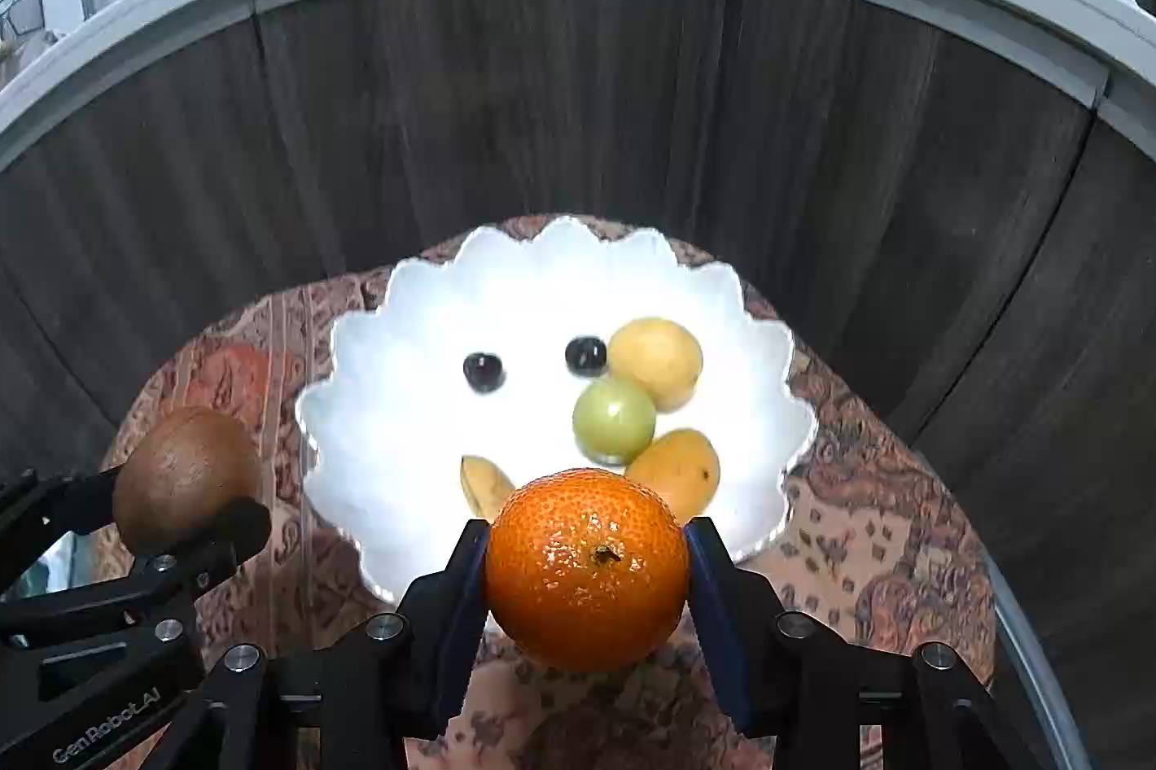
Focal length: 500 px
(1) With fingers that open to 6 centimetres, is the orange at (587, 566) too wide for the gripper to close around it?
(1) No
(2) Yes
Solution: 1
(2) Taking the orange at (587, 566) as the fixed target, in which direction, right or left, must the kiwi travel within the frame?
(1) left
(2) right
Solution: 2
